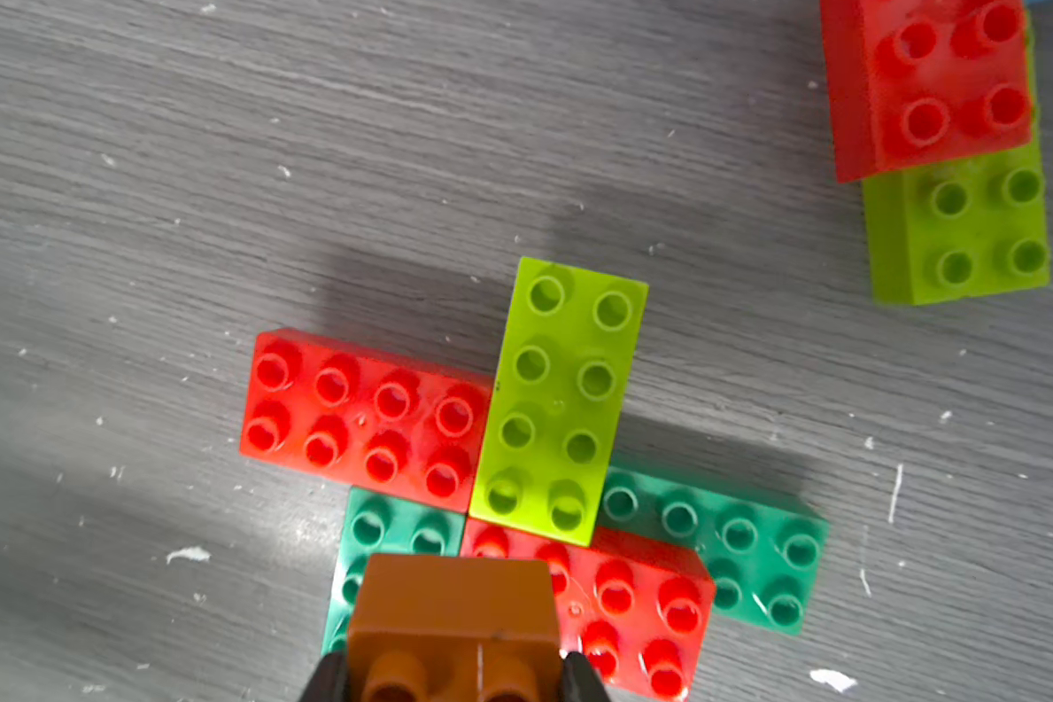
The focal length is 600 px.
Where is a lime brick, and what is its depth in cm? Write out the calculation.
Pixel: (576, 311)
Edges: (495, 387), (618, 415)
Size in pixels = √((618 − 495)² + (415 − 387)²) = 126 px
Physical size ≈ 3.1 cm
Depth = focal length × physical size / size in pixels = 600 × 3.1 / 126 = 14.8 cm
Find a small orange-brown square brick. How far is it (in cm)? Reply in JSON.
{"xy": [452, 629], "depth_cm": 8.5}
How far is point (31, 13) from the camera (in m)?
0.200
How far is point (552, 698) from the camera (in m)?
0.085
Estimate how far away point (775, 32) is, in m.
0.168
